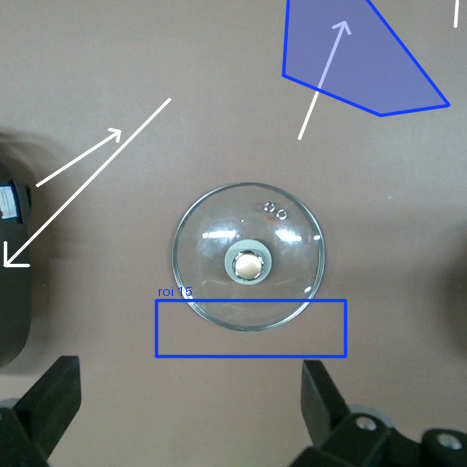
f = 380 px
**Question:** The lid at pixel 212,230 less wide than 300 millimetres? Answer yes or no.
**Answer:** Yes.

